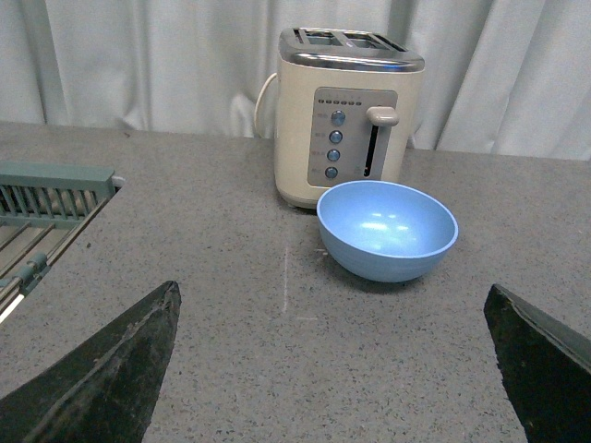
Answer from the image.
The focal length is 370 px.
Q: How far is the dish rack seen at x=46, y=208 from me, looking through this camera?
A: Its depth is about 53.6 centimetres.
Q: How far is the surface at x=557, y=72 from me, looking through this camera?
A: Its depth is about 59.9 centimetres.
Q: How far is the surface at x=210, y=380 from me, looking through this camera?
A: Its depth is about 26.4 centimetres.
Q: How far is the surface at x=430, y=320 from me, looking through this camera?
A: Its depth is about 32.6 centimetres.
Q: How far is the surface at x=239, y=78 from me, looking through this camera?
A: Its depth is about 62.6 centimetres.
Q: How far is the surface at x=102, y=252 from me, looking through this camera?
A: Its depth is about 38.1 centimetres.
